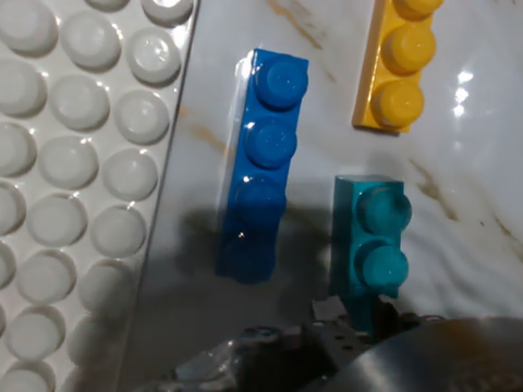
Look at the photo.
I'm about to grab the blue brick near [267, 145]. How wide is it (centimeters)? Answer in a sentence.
The real width of the blue brick near [267, 145] is roughly 2.9 centimetres.
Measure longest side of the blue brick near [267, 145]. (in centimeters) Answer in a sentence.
Measured end to end, the blue brick near [267, 145] is approximately 12.0 centimetres.
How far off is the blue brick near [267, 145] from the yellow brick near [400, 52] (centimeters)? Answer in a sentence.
The Euclidean distance from the yellow brick near [400, 52] to the blue brick near [267, 145] measures 9.6 centimetres.
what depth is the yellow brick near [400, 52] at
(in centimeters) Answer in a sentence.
The distance from the camera to the yellow brick near [400, 52] is 27.9 centimetres.
